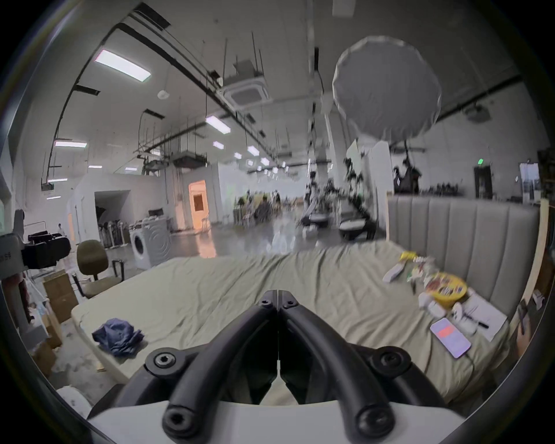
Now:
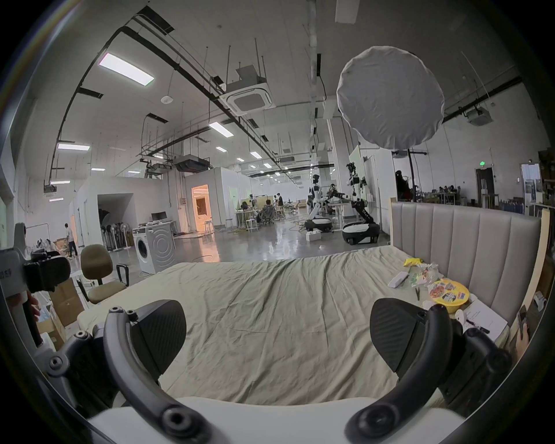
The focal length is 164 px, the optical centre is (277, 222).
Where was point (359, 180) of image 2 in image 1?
[356, 176]
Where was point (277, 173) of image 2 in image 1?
[274, 169]
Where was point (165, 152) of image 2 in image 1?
[162, 148]
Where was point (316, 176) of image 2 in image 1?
[313, 172]
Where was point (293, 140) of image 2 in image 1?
[290, 136]
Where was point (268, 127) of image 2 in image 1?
[266, 123]
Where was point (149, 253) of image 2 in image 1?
[145, 249]
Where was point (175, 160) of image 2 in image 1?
[173, 157]
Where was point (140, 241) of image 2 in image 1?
[136, 237]
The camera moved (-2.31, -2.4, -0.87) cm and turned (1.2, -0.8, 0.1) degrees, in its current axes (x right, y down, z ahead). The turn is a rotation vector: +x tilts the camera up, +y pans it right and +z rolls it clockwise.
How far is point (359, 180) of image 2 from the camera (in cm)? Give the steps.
Same point in image 1: (356, 176)
Lens distortion: too large to triangulate
Depth by eye ~ 259.8 cm
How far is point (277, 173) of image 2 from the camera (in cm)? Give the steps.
Same point in image 1: (274, 169)
Lens distortion: small
Without the rotation = (274, 169) rotated by (-1.2, 0.8, -0.1) degrees = (276, 173)
Parallax in x = 276 - 277 = -1 px, too small to triangulate
Depth by eye ~ 790.8 cm
